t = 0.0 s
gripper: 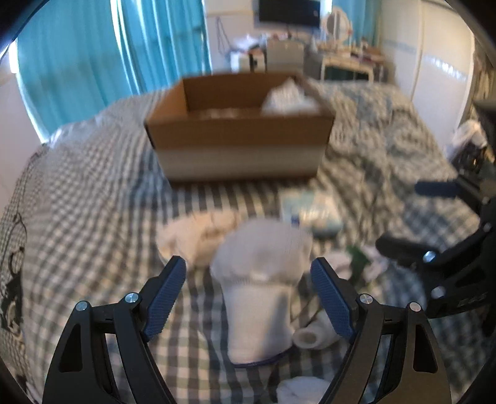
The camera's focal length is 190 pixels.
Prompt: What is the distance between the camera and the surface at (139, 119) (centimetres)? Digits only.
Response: 39.6

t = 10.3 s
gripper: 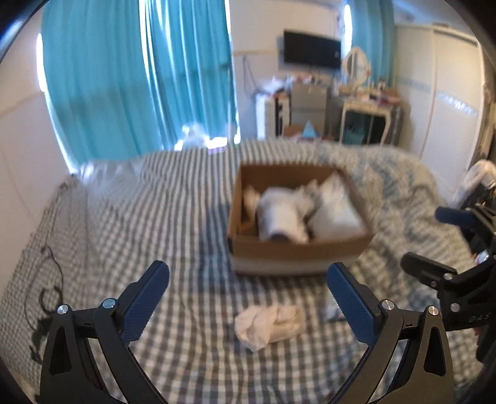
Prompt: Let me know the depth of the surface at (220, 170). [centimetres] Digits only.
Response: 52.0

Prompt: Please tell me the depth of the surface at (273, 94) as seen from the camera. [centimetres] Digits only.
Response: 161.6

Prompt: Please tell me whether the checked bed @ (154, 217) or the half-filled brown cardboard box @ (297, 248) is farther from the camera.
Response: checked bed

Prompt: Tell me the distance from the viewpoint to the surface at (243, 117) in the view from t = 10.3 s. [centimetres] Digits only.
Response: 208.1

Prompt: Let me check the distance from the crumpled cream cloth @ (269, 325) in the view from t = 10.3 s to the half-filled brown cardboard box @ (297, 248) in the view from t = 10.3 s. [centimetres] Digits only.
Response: 11.3

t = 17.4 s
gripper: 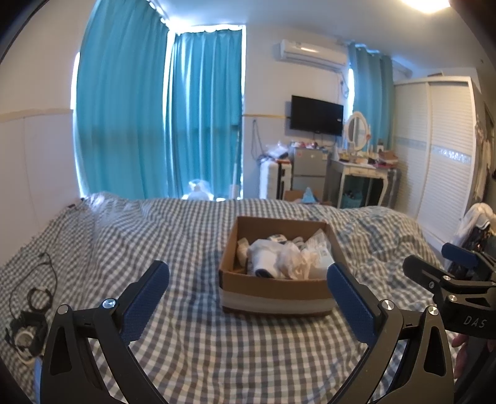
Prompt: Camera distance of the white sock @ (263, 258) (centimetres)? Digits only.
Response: 29.5

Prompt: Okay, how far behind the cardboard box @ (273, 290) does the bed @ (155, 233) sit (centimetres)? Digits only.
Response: 21.7

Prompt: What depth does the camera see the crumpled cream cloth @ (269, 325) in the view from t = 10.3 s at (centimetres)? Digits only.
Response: 22.4

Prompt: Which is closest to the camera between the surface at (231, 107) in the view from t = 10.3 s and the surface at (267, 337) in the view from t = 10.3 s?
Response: surface at (267, 337) in the view from t = 10.3 s

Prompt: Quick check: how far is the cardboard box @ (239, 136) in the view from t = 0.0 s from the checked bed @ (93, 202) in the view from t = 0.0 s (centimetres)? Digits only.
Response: 22.6

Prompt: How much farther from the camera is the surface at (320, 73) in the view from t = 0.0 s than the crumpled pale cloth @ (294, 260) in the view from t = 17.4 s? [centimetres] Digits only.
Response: 127.3

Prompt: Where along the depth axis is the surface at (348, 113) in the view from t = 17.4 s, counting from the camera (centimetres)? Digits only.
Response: 203.2

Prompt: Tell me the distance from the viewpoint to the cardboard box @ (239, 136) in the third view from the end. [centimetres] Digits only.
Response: 19.4

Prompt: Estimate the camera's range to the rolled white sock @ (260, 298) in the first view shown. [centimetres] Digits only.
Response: 12.3

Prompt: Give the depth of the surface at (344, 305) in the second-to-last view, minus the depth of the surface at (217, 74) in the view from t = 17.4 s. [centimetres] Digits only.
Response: -182.9

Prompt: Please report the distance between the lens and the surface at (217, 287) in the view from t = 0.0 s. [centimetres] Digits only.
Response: 17.4

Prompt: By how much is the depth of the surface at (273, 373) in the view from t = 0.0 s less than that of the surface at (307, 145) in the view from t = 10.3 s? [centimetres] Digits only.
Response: 48.9

